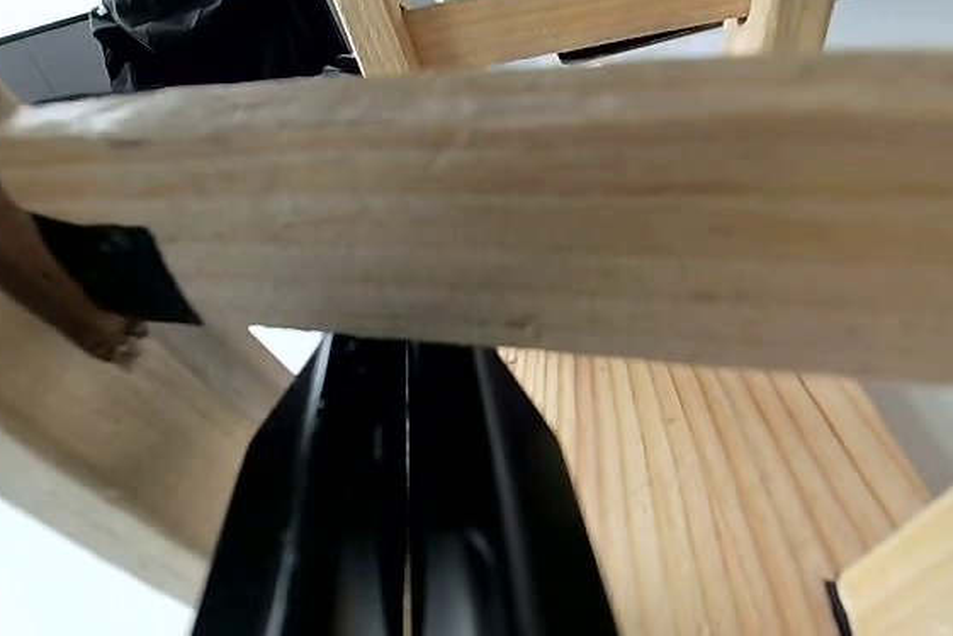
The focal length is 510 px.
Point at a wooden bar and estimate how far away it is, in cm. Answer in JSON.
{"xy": [710, 211], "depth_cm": 4.6}
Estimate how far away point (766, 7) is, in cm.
15.9
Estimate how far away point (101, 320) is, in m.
0.082
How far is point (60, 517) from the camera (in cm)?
8.3
